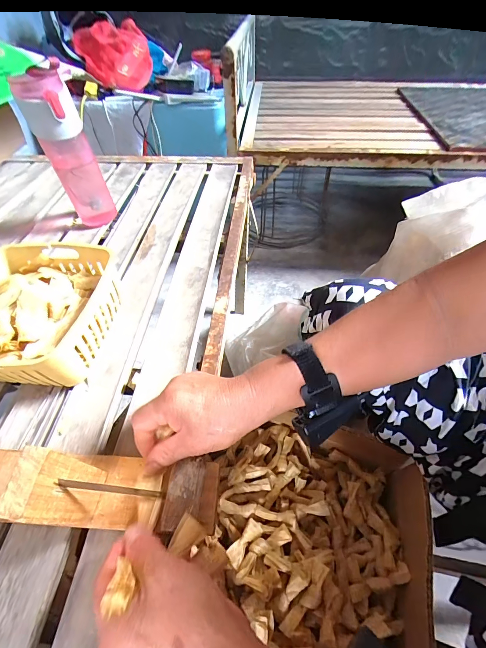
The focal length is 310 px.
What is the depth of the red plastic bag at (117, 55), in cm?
103.7
